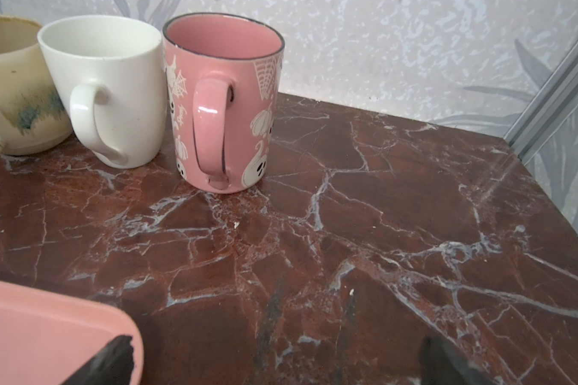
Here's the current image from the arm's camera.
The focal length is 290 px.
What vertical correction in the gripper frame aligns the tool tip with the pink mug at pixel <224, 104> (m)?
up 0.05 meters
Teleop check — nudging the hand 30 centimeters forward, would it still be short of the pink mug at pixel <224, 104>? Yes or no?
no
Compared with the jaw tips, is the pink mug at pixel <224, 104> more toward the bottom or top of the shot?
top
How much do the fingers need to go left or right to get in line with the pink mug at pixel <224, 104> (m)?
left 0.03 meters
